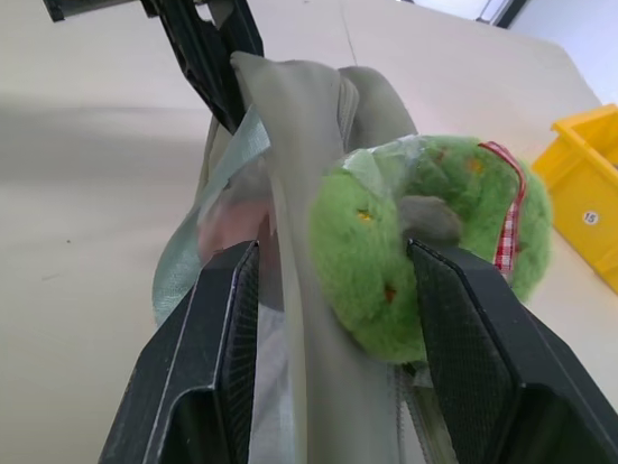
Input: Which is farther away in this picture, the point at (384, 418) or the point at (453, 325)?
Output: The point at (384, 418).
Input: Need depth of the green plush keychain at (430, 234) from the camera. Roughly is fine.
Output: 4 inches.
Input: Less than 4 inches from the camera: is that where the point at (220, 105) is?
Output: Nope.
Input: Could you estimate how far the point at (196, 55) is from the camera? Roughly is fine.
Output: 7 inches.
Input: Need the farther of the point at (177, 9) and the point at (458, 328) from the camera.
Output: The point at (177, 9).
Input: How much distance lies between the green plush keychain at (430, 234) and the point at (211, 30), point to point? Roughly is fine.
Output: 5 inches.
Input: the depth at the point at (211, 30)? Roughly is fine.
Output: 7 inches.
Input: Checking: how far is the point at (196, 55) from the point at (384, 418)? Roughly is fine.
Output: 6 inches.
